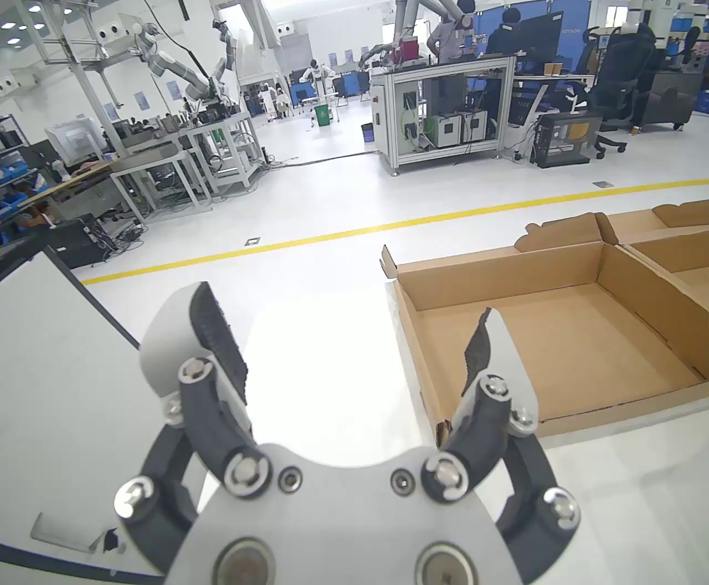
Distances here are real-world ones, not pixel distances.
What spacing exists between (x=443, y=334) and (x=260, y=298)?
4.842 ft

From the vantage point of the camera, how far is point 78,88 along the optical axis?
303.8cm

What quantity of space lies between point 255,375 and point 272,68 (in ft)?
24.831

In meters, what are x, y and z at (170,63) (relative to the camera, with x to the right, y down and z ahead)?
(-1.700, -2.261, 2.379)

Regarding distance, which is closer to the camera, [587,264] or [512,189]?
[587,264]

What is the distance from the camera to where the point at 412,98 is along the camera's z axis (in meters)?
2.606

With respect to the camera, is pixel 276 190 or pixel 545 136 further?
pixel 276 190

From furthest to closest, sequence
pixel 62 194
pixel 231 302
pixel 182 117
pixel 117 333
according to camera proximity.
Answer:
pixel 182 117 > pixel 62 194 > pixel 231 302 > pixel 117 333

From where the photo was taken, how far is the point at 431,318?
397mm

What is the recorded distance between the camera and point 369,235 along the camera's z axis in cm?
202.4

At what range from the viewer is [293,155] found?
13.906 ft

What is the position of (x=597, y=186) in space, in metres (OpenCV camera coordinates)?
(2.066, -0.899, 2.019)

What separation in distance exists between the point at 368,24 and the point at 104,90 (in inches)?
176.52

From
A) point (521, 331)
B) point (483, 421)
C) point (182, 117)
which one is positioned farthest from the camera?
point (182, 117)

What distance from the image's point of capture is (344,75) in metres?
5.478

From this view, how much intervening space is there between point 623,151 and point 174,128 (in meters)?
5.119

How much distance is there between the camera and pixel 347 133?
15.415 ft

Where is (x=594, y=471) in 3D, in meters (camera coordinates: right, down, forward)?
(0.226, 0.159, 0.219)

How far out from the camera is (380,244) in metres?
1.893

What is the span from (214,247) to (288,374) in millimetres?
2351

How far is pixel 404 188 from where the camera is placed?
2576 millimetres

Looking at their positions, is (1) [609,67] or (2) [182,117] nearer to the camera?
(1) [609,67]

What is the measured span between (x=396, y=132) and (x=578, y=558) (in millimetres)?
3203
